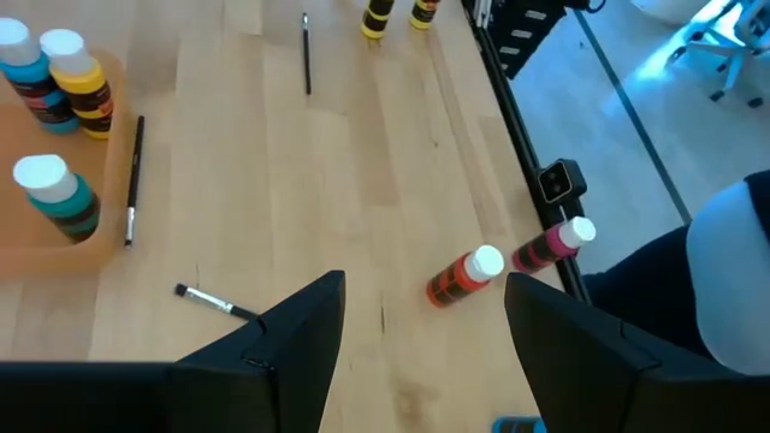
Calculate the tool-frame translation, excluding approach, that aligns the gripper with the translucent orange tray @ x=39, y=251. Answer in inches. 9.6 inches left and 2.1 inches down.
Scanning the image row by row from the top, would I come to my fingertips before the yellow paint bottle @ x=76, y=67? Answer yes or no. No.
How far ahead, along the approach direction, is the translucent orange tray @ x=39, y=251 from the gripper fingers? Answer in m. 0.137 meters.
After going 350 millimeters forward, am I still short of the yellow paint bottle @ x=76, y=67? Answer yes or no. No.
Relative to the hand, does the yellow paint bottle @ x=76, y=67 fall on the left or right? Left.
